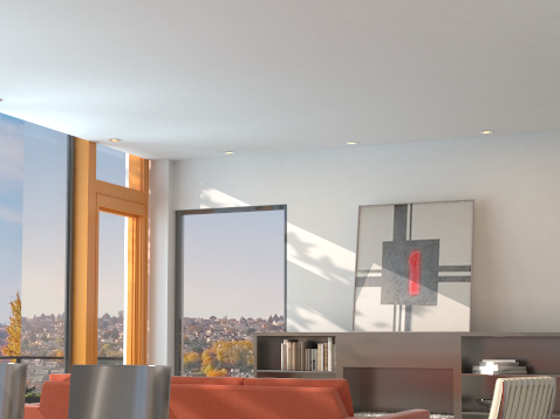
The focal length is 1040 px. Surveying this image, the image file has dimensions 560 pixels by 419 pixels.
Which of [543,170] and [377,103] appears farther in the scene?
[543,170]

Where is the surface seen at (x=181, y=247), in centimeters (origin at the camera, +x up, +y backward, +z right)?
(-44, -1195, -114)

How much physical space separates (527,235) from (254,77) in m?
3.63

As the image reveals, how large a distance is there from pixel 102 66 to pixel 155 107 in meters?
1.40

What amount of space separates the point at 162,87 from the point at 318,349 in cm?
332

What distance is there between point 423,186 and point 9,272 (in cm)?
427

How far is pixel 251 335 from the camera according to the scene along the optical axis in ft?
37.7

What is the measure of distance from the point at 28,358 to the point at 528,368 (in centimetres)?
485

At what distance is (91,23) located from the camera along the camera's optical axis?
6874 millimetres

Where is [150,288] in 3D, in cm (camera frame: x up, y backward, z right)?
(-91, -1181, -148)

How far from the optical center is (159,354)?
459 inches

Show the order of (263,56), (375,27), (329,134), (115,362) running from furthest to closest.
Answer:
1. (115,362)
2. (329,134)
3. (263,56)
4. (375,27)

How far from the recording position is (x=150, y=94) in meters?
8.81

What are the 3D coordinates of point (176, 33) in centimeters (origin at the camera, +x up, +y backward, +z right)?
(119, -710, -70)

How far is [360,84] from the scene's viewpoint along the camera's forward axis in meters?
8.53

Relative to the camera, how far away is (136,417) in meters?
4.22

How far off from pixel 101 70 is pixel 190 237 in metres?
4.14

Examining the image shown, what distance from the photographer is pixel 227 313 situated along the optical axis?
38.2 ft

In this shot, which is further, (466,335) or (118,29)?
(466,335)

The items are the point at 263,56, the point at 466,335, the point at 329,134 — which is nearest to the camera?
the point at 263,56

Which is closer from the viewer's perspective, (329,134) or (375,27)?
(375,27)

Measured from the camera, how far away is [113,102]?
9095mm

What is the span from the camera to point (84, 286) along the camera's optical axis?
1062 cm
